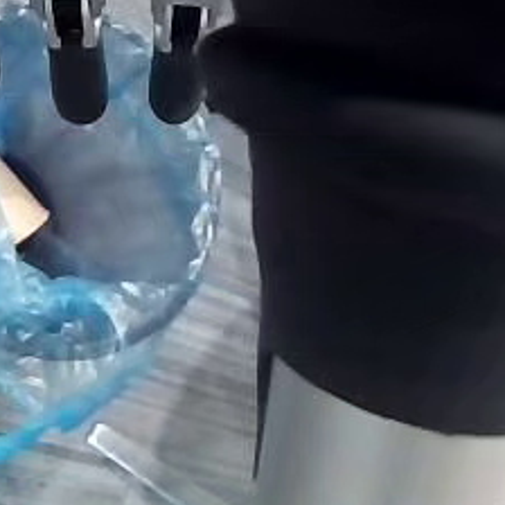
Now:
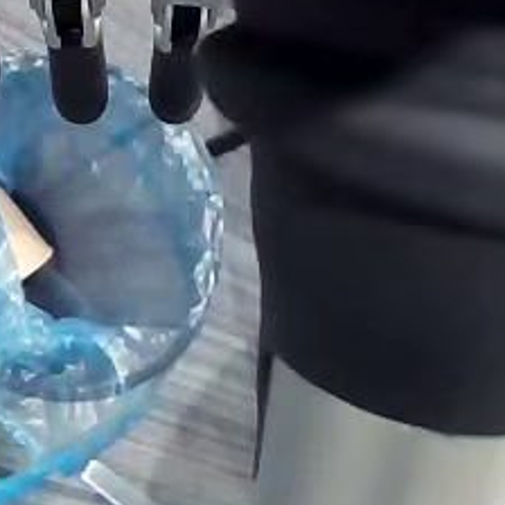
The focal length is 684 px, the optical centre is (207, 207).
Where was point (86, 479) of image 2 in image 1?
[93, 443]
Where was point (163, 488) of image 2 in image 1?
[170, 448]
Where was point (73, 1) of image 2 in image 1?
on the gripper
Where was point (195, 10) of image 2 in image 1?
on the gripper
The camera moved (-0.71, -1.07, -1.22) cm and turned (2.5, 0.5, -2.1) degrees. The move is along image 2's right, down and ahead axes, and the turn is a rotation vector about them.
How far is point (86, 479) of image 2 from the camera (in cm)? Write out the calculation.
In image 1: (93, 443)
Lens distortion: small
With the camera's turn undone = (93, 443) rotated by (-2.5, -0.5, 2.1) degrees = (76, 473)
Shift in x = 76 - 86 = -10 px
Pixels from centre = 76 - 207 = -131 px
Depth = (focal length * move right - pixels from centre * move ahead) / shift = (684 * (-0.71) - (-131) * (-1.22)) / (-10) = (-485.64 - 159.82) / (-10) = -645.46 / (-10) = 64.5 cm
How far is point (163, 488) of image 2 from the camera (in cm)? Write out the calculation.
In image 1: (170, 448)
Lens distortion: small
With the camera's turn undone = (170, 448) rotated by (-2.5, -0.5, 2.1) degrees = (154, 481)
Shift in x = 154 - 163 = -9 px, too small to triangulate
Estimated depth ≈ 69.8 cm
